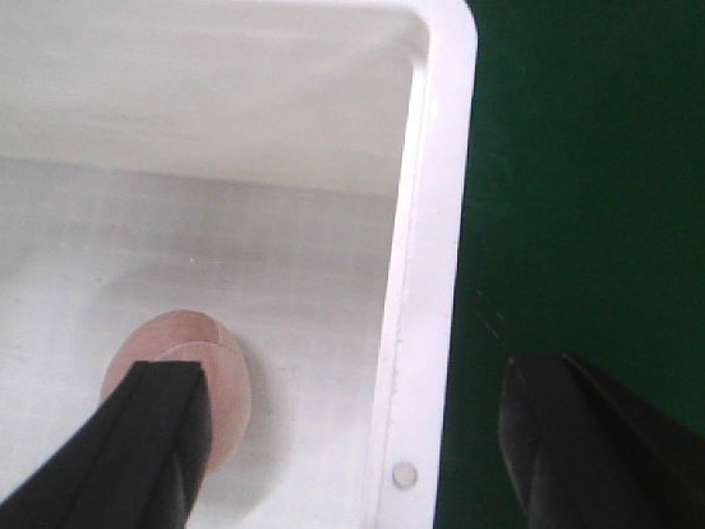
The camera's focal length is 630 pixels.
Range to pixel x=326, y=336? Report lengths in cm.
roughly 37.4 centimetres
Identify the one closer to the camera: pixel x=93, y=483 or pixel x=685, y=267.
pixel x=93, y=483
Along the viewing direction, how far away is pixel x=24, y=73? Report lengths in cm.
roughly 26.9 centimetres
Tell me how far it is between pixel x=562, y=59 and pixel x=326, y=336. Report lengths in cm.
roughly 23.6 centimetres
